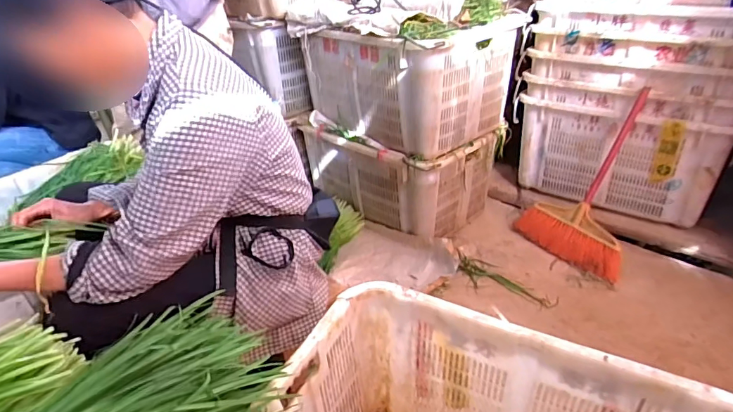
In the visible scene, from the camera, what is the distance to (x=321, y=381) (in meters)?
0.780

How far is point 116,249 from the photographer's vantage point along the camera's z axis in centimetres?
68.8

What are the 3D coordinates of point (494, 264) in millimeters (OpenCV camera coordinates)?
(404, 186, 1412)

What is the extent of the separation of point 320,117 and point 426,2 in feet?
1.649

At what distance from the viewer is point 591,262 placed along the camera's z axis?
134.2 cm

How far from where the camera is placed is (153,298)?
734 millimetres

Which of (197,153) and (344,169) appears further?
(344,169)

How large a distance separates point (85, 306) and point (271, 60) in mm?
1103

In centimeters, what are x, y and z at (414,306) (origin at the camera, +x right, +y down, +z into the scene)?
(8.8, 18.2, 81.1)

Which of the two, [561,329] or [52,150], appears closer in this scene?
[561,329]

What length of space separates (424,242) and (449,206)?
14.3 centimetres

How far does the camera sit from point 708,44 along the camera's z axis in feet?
3.987

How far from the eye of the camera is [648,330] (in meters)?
1.150

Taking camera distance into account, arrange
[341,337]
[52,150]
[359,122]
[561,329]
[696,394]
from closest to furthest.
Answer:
[696,394] → [341,337] → [561,329] → [359,122] → [52,150]

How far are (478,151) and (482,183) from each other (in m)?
0.151

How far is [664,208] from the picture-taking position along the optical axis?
139.9 cm

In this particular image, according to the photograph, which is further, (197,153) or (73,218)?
(73,218)

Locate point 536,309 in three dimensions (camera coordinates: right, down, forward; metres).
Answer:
(0.470, 0.285, 1.236)

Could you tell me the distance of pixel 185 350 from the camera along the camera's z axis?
650 mm

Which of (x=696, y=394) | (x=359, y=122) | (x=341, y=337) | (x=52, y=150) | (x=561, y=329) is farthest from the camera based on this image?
(x=52, y=150)

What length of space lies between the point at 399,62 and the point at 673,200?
94.5 cm

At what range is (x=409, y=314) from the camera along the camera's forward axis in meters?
0.829

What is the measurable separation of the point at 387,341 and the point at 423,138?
607 millimetres
